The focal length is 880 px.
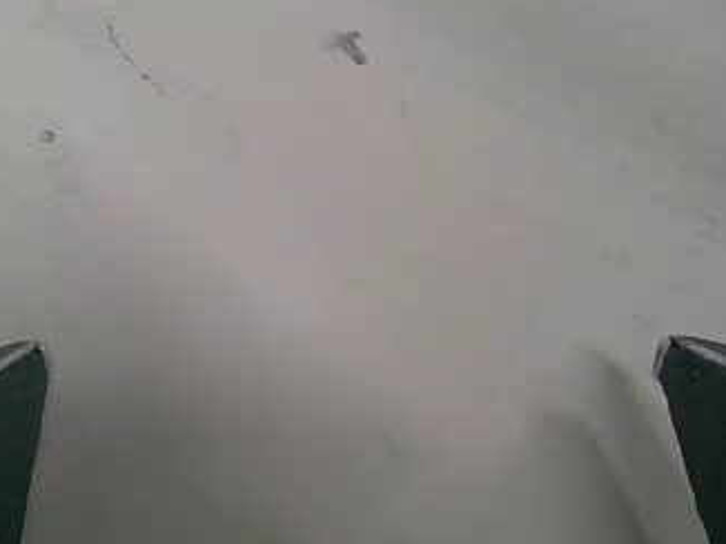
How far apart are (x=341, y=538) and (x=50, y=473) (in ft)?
0.112

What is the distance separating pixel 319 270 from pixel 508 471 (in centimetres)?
3.6

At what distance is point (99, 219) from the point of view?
0.120 m

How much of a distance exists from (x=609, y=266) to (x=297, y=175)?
0.046 meters

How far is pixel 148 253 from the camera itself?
118 mm

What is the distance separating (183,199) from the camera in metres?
0.124

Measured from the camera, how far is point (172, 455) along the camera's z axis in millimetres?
101

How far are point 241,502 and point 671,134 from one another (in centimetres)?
9.2

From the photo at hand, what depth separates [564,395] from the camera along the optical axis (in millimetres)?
114

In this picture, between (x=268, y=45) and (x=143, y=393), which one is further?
(x=268, y=45)

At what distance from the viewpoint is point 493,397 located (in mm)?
112

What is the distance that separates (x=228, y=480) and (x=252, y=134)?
56 mm

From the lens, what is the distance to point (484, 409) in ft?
0.364

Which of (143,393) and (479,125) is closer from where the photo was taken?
(143,393)

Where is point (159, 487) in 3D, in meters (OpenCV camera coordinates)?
(-0.023, 0.025, 0.098)

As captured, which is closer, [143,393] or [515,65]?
[143,393]

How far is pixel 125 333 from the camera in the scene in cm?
11.0

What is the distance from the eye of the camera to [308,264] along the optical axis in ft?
0.396

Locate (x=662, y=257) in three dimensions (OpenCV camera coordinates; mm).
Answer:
(43, -2, 131)

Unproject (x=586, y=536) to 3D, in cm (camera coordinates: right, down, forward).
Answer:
(2.6, 3.0, 10.2)

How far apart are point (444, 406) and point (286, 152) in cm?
4.6
